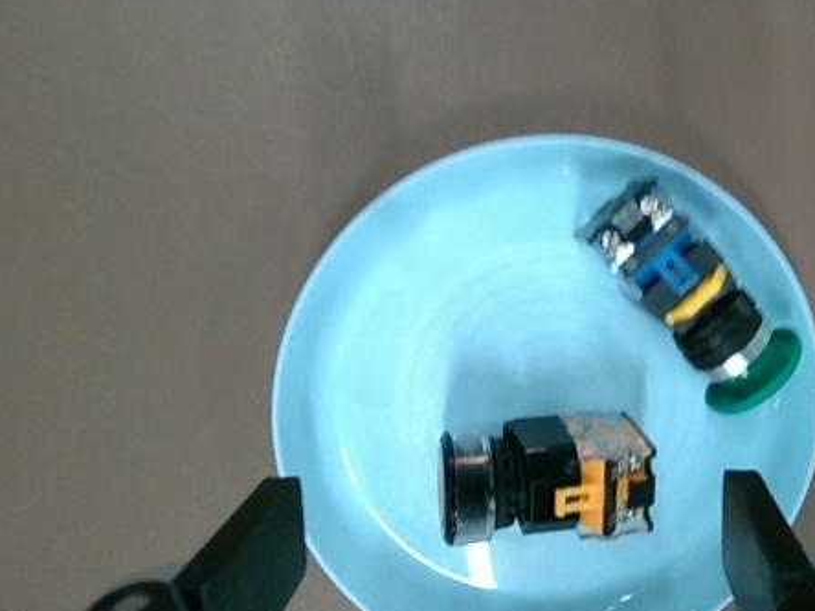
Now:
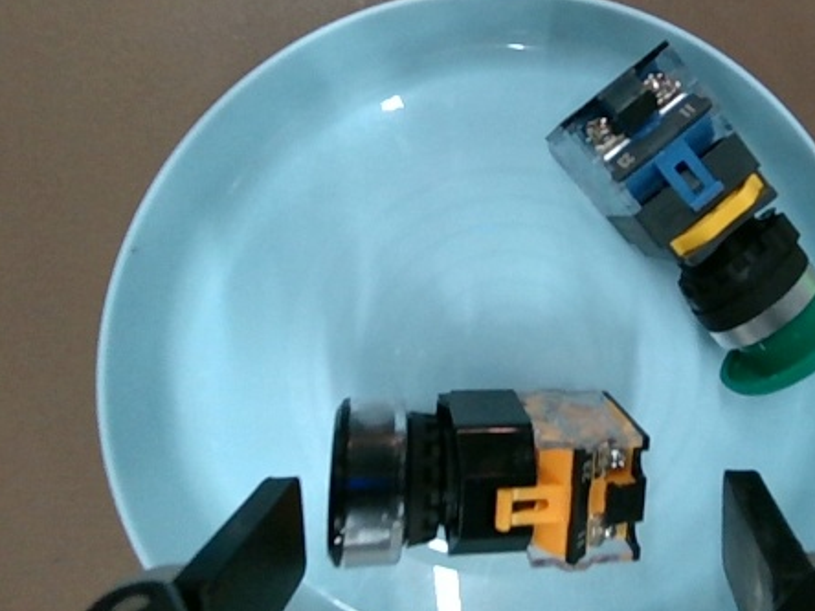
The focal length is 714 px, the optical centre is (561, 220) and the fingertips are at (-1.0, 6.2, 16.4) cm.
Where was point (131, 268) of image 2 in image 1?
[288, 351]
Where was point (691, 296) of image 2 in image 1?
[681, 346]
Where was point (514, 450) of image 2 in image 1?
[565, 462]
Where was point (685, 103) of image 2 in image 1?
[671, 222]
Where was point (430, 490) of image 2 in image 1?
[510, 492]
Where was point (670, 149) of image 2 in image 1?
[662, 253]
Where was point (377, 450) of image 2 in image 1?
[473, 466]
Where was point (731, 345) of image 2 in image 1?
[711, 380]
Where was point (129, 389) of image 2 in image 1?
[290, 429]
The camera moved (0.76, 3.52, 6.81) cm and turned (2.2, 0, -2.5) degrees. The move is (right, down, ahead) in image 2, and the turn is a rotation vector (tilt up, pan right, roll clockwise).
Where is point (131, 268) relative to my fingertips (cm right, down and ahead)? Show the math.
Match in image 1: (288, 351)
Lens distortion: small
With the camera's turn undone = (288, 351) rotated by (-2.2, 0, 2.5) degrees = (280, 367)
Disparity in x = 280 - 131 = 149 px
Pixels from centre = 280 - 561 = -281 px
Depth = (focal length * move right - pixels from centre * move ahead) / disparity = (714 * 0.76 - (-281) * 6.81) / 149 = (542.64 - (-1913.61)) / 149 = 2456.25 / 149 = 16.5 cm
Right of the camera = (x - centre x) * depth / focal length = (131 - 561) * 16.5 / 714 = -9.9 cm
Down from the camera = (y - centre y) * depth / focal length = (268 - 220) * 16.5 / 714 = 1.1 cm
From the fingertips = (right, down, depth) - fingertips = (-9.9, 1.1, 16.5) - (-1.0, 6.2, 16.4) = (-8.9, -5.1, 0.1) cm
Between the fingers? no
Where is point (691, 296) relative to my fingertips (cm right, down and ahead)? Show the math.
Match in image 1: (681, 346)
Lens distortion: small
With the camera's turn undone = (681, 346) rotated by (-2.2, 0, 2.5) degrees = (676, 380)
Disparity in y = 380 - 296 = 84 px
Pixels from centre = 380 - 220 = 160 px
Depth = (focal length * move down - pixels from centre * move ahead) / disparity = (714 * 3.52 - 160 * 6.81) / 84 = (2513.28 - 1089.6) / 84 = 1423.68 / 84 = 16.9 cm
Right of the camera = (x - centre x) * depth / focal length = (691 - 561) * 16.9 / 714 = 3.1 cm
Down from the camera = (y - centre y) * depth / focal length = (296 - 220) * 16.9 / 714 = 1.8 cm
From the fingertips = (right, down, depth) - fingertips = (3.1, 1.8, 16.9) - (-1.0, 6.2, 16.4) = (4.1, -4.4, 0.5) cm
Between the fingers? no
